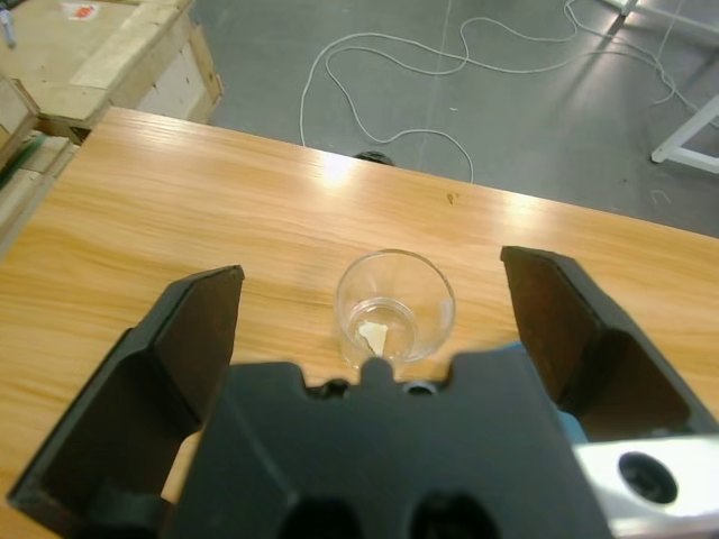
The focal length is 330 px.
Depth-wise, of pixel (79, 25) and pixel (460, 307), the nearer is pixel (460, 307).
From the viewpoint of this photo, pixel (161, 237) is 29.1 cm away.
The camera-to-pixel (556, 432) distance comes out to 4.7 cm.
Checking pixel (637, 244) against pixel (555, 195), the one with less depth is pixel (637, 244).
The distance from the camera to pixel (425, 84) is 152.1 cm.
